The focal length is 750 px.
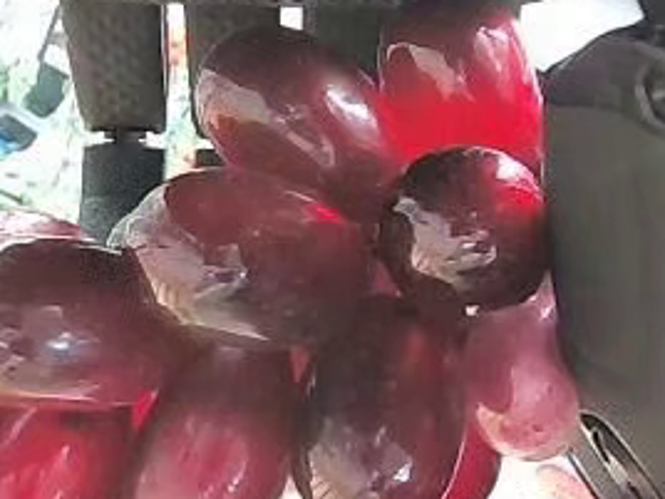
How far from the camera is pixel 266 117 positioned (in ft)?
0.303

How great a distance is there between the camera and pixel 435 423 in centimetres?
8.6

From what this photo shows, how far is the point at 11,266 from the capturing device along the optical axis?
83mm

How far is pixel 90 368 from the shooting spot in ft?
0.273

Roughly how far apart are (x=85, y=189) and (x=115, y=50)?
2.7 cm

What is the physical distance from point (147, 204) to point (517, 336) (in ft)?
0.151

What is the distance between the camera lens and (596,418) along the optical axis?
0.094m

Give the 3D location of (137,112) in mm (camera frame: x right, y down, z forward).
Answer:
(-36, -25, 137)

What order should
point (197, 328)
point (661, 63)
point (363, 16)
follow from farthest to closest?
point (363, 16) → point (197, 328) → point (661, 63)

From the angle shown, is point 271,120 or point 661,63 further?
point 271,120

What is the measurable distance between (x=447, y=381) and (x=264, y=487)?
0.97 inches

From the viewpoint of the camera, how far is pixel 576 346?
0.091 m

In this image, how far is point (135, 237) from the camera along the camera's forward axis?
85 millimetres

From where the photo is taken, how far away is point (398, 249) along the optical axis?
0.291 ft

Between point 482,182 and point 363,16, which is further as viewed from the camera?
point 363,16

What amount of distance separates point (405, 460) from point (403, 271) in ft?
0.069

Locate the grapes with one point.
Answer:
(192,356)

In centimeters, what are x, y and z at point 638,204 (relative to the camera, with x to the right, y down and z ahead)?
(2.8, -0.4, 7.2)
